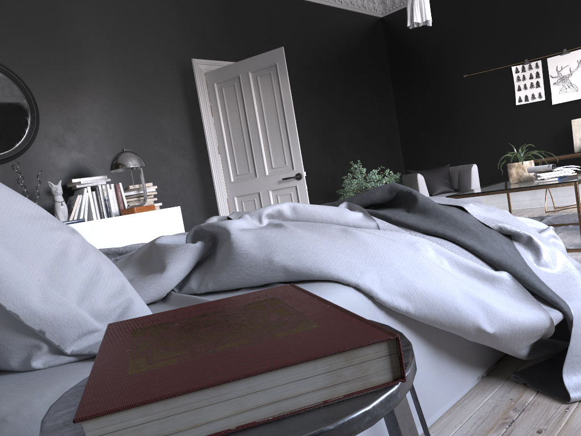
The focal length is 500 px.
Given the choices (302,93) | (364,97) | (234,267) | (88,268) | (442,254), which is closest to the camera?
(88,268)

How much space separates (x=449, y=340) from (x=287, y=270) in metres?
0.73

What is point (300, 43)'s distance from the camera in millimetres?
7138

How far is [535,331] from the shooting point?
1667mm

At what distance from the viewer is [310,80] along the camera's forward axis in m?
7.24

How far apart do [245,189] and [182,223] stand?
4.13 feet

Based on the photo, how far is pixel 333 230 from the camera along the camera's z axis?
165 centimetres

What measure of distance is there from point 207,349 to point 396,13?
9001 mm

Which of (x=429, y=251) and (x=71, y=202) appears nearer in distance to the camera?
(x=429, y=251)

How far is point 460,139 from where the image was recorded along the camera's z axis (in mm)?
8075

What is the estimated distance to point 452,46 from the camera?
791cm

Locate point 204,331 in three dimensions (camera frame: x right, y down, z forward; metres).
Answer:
(-0.10, 0.12, 0.57)

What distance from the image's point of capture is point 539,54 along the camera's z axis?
279 inches

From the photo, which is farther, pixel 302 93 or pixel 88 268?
pixel 302 93

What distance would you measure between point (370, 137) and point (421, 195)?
643cm

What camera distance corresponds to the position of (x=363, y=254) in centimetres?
155

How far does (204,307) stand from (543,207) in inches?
301

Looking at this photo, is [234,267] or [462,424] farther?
[462,424]

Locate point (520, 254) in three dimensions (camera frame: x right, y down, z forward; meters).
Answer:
(0.88, 0.10, 1.92)

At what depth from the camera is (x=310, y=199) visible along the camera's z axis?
7069 millimetres

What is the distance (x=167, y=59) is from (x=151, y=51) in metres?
0.19

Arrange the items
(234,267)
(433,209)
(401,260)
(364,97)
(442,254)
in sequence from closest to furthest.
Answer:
(234,267) < (401,260) < (442,254) < (433,209) < (364,97)

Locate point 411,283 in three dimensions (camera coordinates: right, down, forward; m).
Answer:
(0.37, 0.17, 1.53)
